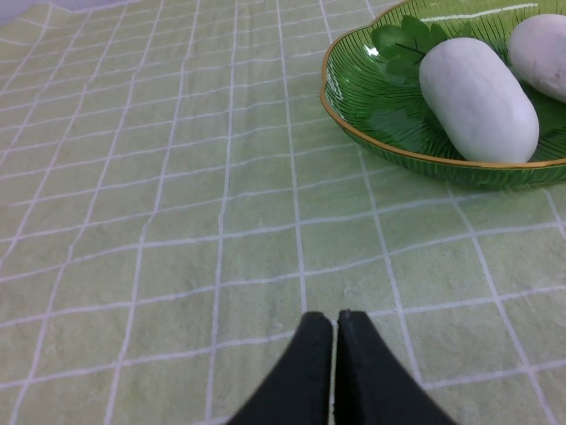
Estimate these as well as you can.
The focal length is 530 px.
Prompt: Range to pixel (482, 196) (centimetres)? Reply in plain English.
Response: Relative to the camera, pixel (482, 196) sits at a depth of 30.9 cm.

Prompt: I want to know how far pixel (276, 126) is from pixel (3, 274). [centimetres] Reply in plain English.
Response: The distance from pixel (276, 126) to pixel (3, 274) is 21.1 cm.

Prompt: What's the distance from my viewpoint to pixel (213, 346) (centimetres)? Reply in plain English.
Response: The range from the camera to pixel (213, 346) is 26.9 cm.

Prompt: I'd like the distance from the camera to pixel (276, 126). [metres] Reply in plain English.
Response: The z-distance from the camera to pixel (276, 126) is 0.418 m.

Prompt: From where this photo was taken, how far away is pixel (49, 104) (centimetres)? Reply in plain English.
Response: In this image, the depth of pixel (49, 104) is roughly 52.2 cm.

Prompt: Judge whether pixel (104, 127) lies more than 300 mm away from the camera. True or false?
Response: true

